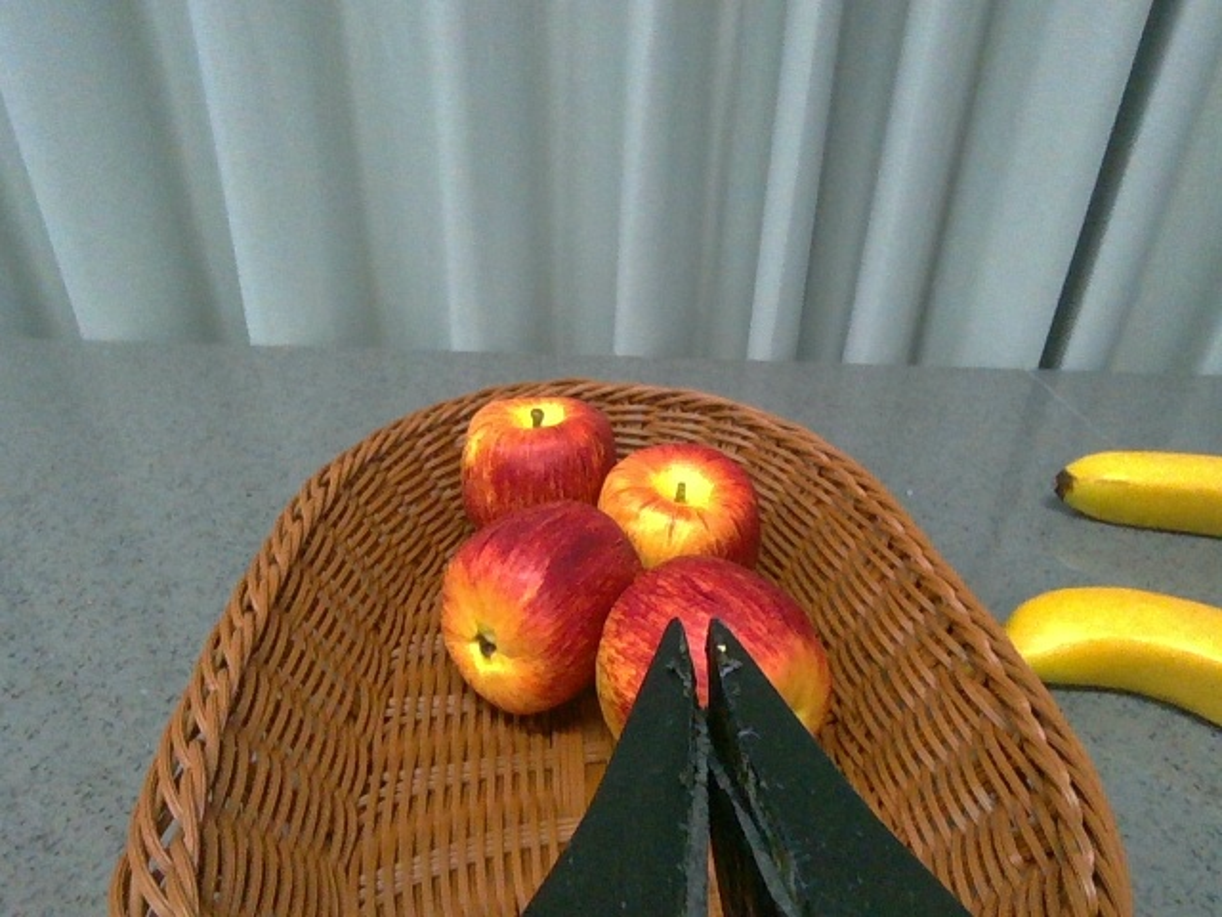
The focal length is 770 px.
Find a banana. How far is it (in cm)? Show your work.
Location: (1138, 640)
Endpoints: (1110, 688), (1134, 590)
Size in the image = √((1134 − 1110)² + (688 − 590)²) = 101 px
Physical size ≈ 4.1 cm
Distance = focal length × physical size ÷ size in the image = 770 × 4.1 ÷ 101 = 31.3 cm
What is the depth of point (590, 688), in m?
0.285
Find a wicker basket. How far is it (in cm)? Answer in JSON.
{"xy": [333, 774], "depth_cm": 23.8}
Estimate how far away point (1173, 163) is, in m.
0.548
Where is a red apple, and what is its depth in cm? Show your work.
Location: (680, 497)
Endpoints: (600, 505), (757, 505)
Size in the image = 757 − 600 = 157 px
Physical size ≈ 6.0 cm
Distance = focal length × physical size ÷ size in the image = 770 × 6.0 ÷ 157 = 29.4 cm
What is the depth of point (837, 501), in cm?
32.0
